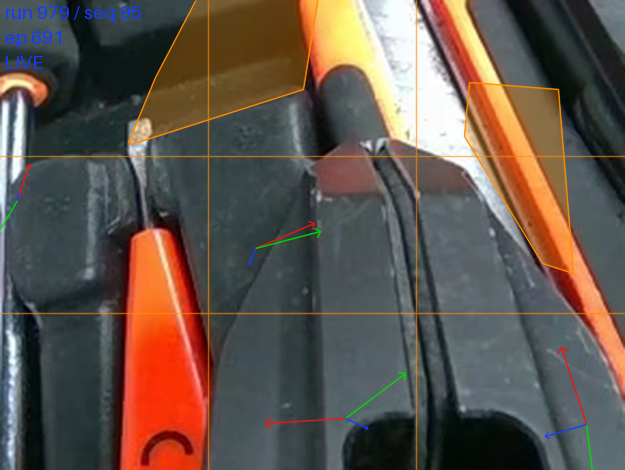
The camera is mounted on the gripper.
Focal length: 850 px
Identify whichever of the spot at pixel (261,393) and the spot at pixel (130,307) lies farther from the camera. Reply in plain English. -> Of the spot at pixel (261,393) and the spot at pixel (130,307), the more distant from the viewpoint is the spot at pixel (130,307).
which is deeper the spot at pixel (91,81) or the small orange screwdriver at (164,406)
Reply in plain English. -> Measured from the camera, the farther of the spot at pixel (91,81) and the small orange screwdriver at (164,406) is the spot at pixel (91,81).
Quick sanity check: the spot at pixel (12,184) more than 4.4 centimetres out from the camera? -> Yep
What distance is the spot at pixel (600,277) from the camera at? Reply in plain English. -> The range from the camera to the spot at pixel (600,277) is 9.6 centimetres.
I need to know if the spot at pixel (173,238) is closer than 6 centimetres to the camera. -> Nope
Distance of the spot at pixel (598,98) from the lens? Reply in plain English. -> The spot at pixel (598,98) is at a depth of 10.3 centimetres.
